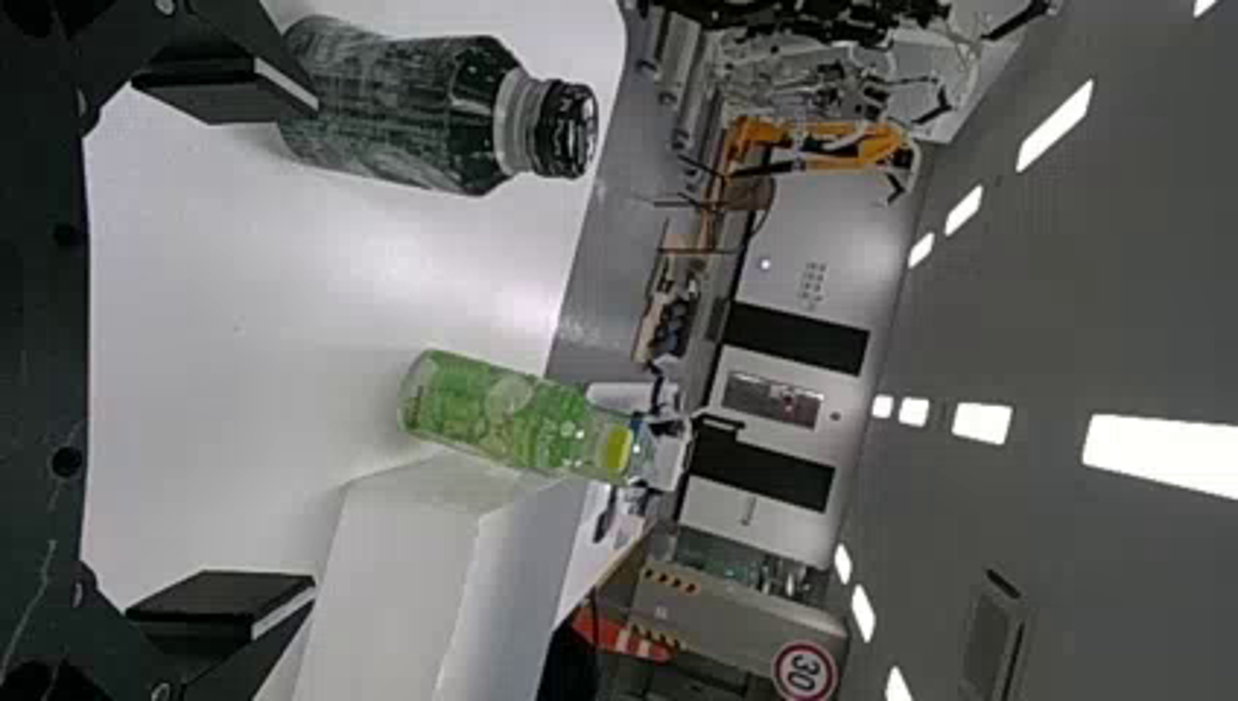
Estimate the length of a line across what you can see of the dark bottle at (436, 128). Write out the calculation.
Actual span ≈ 5.7 cm
Endpoints: (430, 187), (447, 39)
Span in the image = √((447 − 430)² + (187 − 39)²) = 149 px
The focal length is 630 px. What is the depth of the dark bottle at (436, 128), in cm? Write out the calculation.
Depth = focal length × actual span ÷ span in the image = 630 × 5.7 ÷ 149 = 24.1 cm
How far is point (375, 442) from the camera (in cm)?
39.6
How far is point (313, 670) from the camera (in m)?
0.365
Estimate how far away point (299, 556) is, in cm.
34.6
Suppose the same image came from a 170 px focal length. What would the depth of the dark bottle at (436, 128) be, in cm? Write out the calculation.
Depth = focal length × actual span ÷ span in the image = 170 × 5.7 ÷ 149 = 6.5 cm
